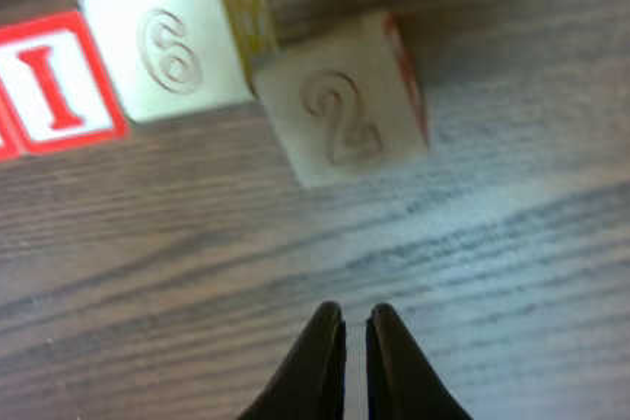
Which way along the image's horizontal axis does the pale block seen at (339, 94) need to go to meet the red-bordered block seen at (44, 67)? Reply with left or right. left
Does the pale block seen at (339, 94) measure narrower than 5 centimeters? yes
